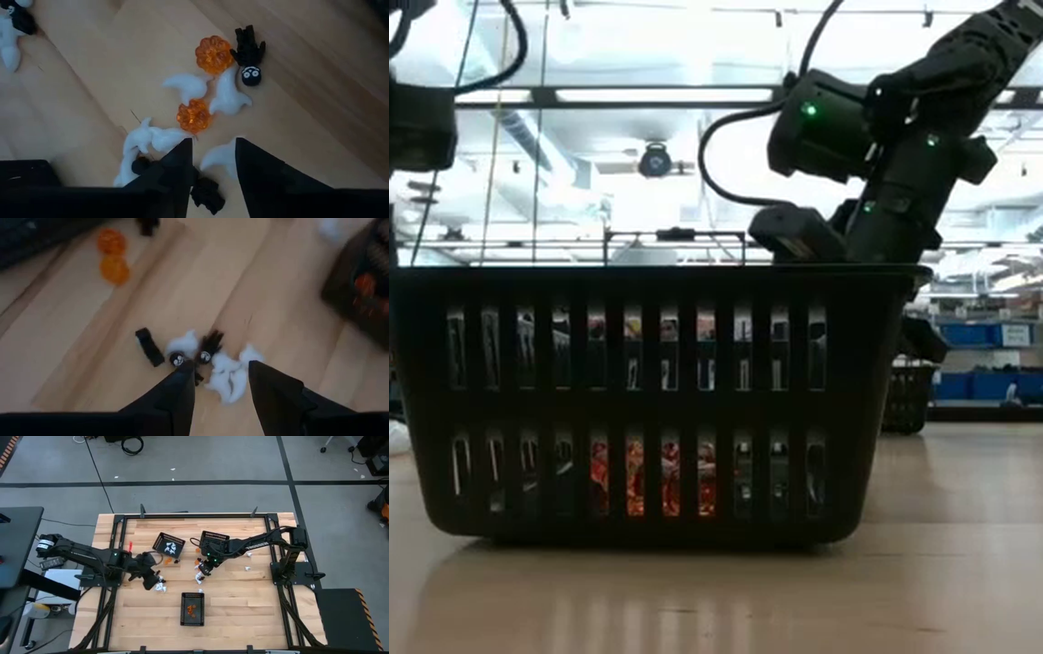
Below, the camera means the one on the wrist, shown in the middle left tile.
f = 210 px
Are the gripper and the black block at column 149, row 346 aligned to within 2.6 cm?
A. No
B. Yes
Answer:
A
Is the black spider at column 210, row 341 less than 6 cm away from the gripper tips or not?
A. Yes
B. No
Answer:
B
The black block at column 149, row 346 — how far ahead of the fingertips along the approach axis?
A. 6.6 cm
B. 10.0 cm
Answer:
A
